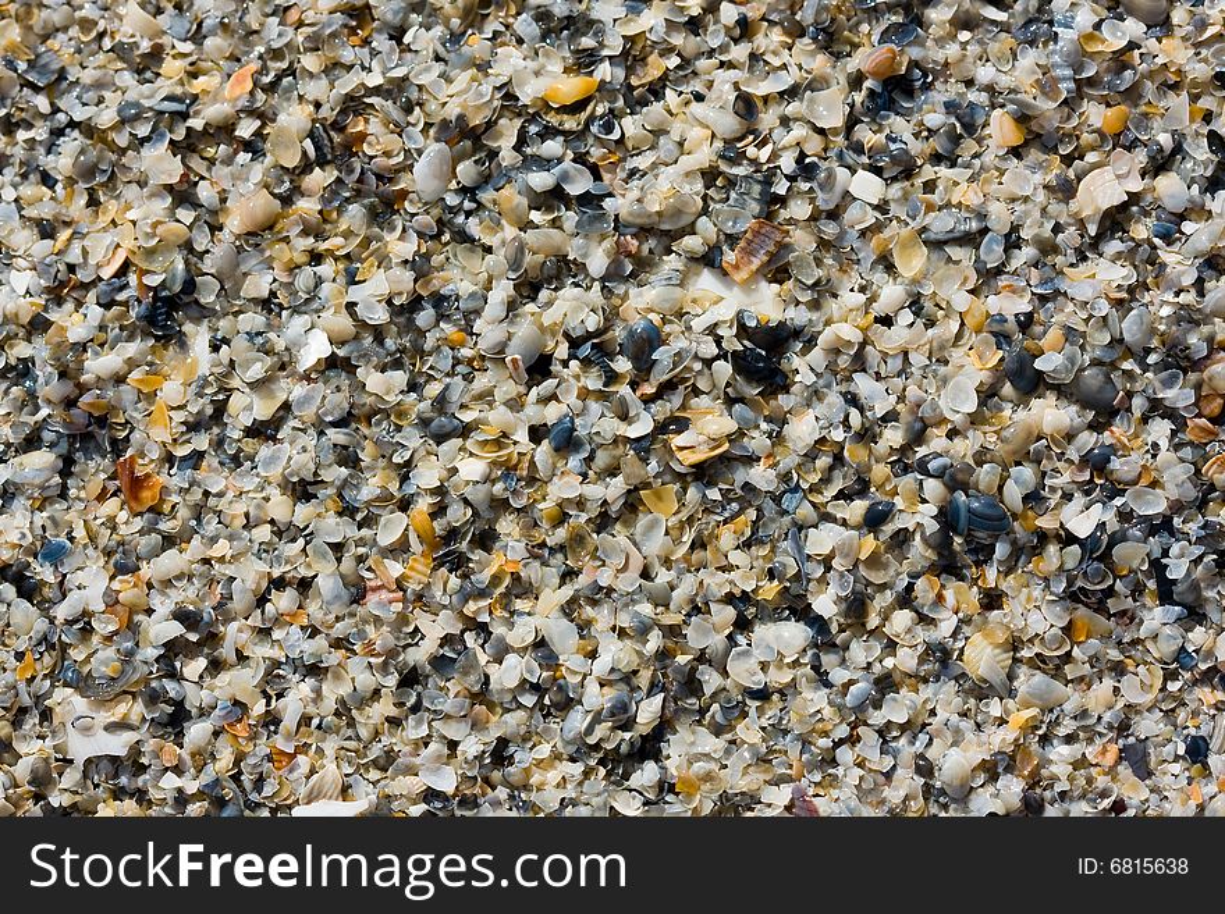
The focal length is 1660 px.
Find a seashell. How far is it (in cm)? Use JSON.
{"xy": [95, 729], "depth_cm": 32.6}
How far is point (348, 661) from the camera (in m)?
0.323
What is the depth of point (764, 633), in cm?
32.1
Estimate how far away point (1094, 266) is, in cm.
32.3
